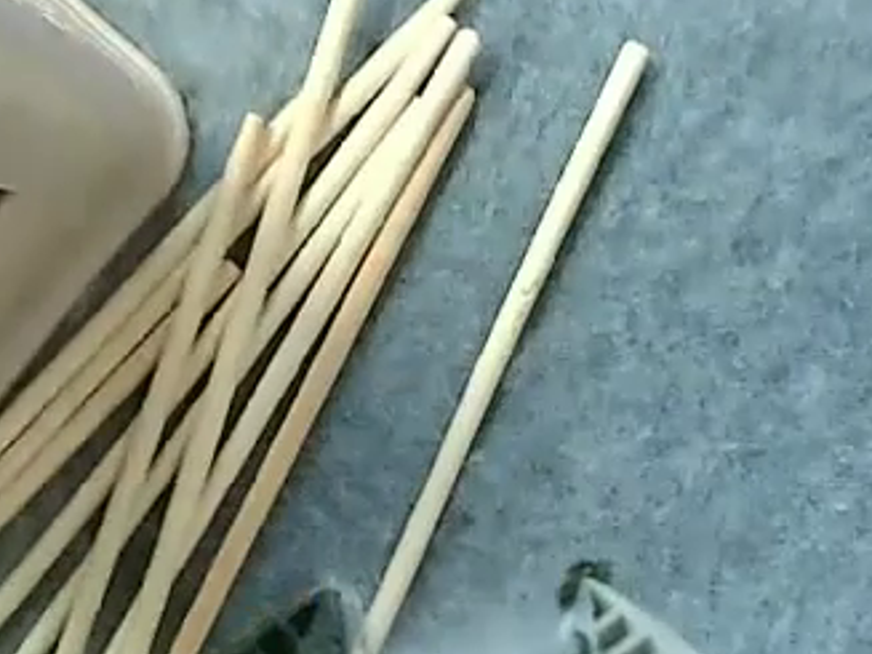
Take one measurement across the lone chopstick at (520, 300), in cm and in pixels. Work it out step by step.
True size ≈ 13.4 cm
Opposite edges: (365, 645), (638, 42)
Size in the image = √((638 − 365)² + (645 − 42)²) = 662 px
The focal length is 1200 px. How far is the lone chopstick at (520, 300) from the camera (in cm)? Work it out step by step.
Depth = focal length × true size ÷ size in the image = 1200 × 13.4 ÷ 662 = 24.3 cm
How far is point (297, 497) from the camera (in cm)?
25.7
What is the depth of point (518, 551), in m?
0.251
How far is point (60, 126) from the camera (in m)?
0.205
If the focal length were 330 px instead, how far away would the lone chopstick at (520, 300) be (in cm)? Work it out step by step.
Depth = focal length × true size ÷ size in the image = 330 × 13.4 ÷ 662 = 6.7 cm
